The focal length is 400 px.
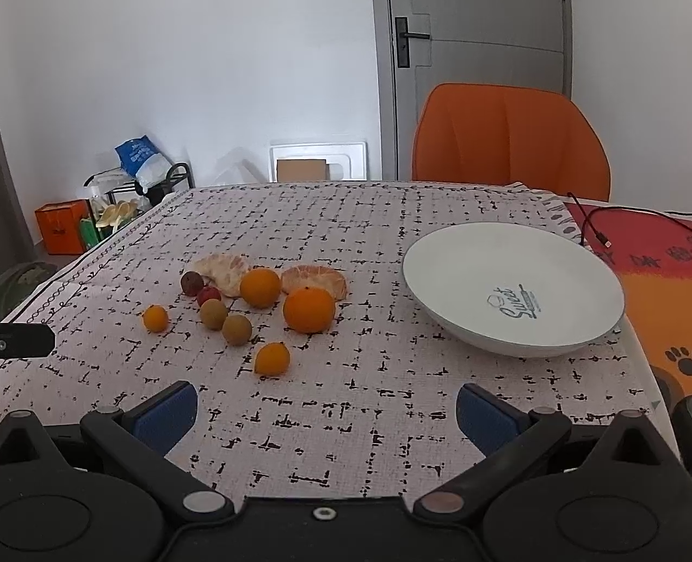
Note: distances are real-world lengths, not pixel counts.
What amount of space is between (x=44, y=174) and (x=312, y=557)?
2.968 m

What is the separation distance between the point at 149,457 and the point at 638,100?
56.16 inches

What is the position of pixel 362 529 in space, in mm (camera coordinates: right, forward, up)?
(3, 51, -36)

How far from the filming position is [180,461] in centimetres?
22.8

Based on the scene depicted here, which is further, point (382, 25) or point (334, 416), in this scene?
point (382, 25)

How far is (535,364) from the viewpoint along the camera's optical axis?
0.943ft

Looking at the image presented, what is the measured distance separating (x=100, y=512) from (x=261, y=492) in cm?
18.8

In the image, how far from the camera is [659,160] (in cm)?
87.1

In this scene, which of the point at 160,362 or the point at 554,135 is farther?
the point at 554,135

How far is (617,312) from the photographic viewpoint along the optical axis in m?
0.276

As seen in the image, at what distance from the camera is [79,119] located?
1.887 metres

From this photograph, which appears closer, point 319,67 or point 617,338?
point 617,338

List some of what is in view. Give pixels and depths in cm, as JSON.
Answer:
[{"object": "orange chair", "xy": [508, 138], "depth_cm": 84.7}]

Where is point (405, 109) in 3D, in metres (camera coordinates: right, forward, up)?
(0.268, 1.683, 0.761)

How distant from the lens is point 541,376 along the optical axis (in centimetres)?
27.7

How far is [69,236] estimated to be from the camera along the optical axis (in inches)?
83.72

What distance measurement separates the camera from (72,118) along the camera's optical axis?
6.182 ft

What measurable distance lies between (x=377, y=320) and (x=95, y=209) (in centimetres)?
221.2
